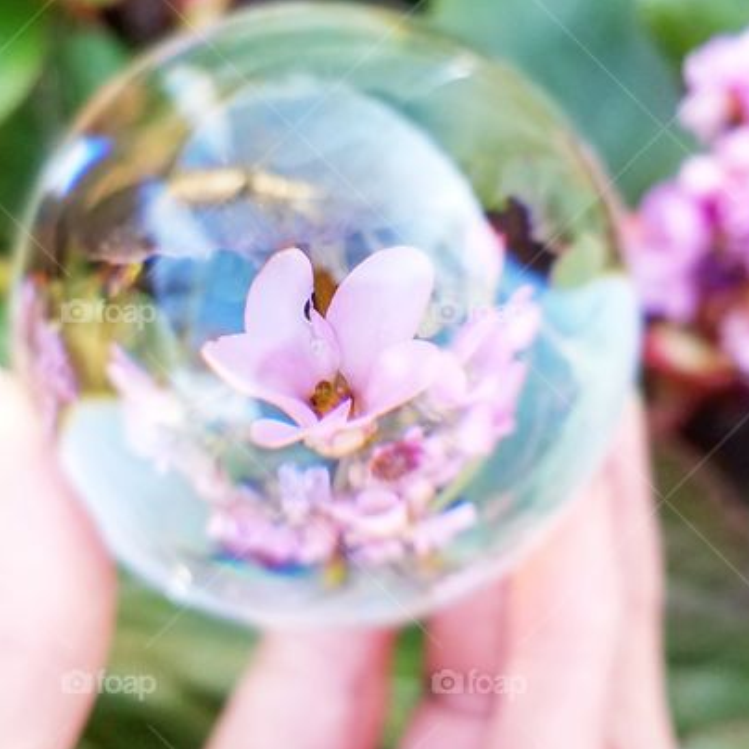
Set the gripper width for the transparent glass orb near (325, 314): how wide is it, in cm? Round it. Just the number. 9
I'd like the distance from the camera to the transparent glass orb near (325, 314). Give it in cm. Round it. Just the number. 29
